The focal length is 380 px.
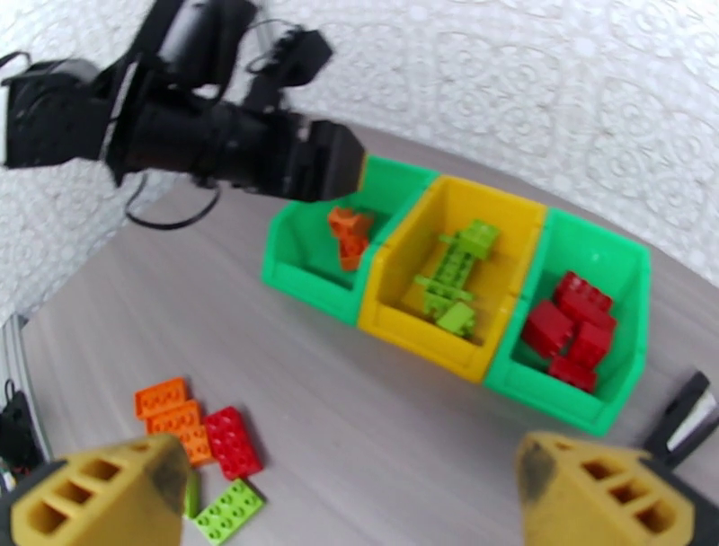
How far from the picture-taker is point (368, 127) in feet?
2.20

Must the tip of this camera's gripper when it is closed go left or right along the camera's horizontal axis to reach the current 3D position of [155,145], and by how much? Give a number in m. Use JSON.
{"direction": "left", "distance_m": 0.124}

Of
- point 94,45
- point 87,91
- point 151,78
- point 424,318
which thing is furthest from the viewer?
point 94,45

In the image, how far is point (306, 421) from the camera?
313 millimetres

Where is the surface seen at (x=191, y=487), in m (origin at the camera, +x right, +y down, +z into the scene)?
(-0.146, 0.187, 0.267)

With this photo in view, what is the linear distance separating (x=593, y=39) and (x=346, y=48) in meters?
0.42

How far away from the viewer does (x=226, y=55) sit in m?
0.18

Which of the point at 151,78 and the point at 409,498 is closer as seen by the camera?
the point at 151,78

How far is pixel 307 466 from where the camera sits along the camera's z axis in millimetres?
285

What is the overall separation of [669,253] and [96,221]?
95.5 centimetres

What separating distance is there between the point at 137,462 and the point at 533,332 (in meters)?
0.32

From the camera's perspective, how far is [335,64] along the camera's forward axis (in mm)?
607

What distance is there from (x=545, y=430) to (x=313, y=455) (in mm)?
202

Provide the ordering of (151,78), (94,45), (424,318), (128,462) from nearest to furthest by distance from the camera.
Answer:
(128,462), (151,78), (424,318), (94,45)

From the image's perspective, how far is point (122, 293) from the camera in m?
0.45

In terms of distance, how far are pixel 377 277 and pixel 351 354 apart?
3.26 inches

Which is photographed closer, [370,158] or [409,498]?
[409,498]

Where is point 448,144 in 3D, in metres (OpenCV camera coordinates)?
(0.149, -0.215, 0.576)

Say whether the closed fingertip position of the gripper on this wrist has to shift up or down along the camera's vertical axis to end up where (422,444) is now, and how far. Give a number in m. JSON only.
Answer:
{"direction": "down", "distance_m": 0.090}

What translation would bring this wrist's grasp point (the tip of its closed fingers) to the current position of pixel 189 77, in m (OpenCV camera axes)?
(-0.098, -0.162, 0.084)

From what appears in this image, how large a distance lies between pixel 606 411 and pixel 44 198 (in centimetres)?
81.5

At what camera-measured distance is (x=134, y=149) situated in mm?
184

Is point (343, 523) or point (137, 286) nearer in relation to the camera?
point (343, 523)

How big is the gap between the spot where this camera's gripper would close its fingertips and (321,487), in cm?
22.2

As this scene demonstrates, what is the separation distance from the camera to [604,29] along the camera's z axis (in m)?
0.27

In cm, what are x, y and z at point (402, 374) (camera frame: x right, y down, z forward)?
(4.1, 8.9, 33.0)

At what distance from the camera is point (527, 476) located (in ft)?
0.27
